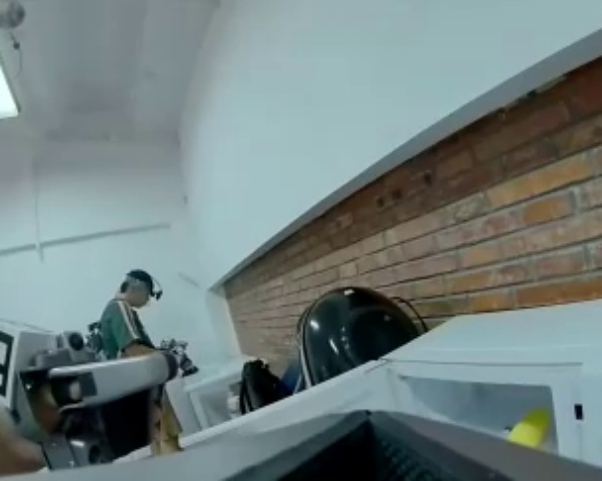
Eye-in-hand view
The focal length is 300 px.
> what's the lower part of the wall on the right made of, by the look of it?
Reddish-brown brick
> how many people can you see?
There is one person in view.
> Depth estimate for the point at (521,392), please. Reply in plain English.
0.48 m, roughly.
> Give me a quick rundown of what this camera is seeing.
It's a tilted view of an indoor room with pale walls and white cabinet-like furniture along one side. A person in a cap stands in the background looking down, with robotic-looking equipment nearby. A shiny black rounded object and a dark bag-like item sit along the furniture, and something yellow is in an open compartment.
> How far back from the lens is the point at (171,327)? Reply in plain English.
I'd say 2.65 m.
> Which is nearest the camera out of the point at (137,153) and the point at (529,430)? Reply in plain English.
The point at (529,430).
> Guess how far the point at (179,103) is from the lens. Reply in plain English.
Estimated at 2.66 m.
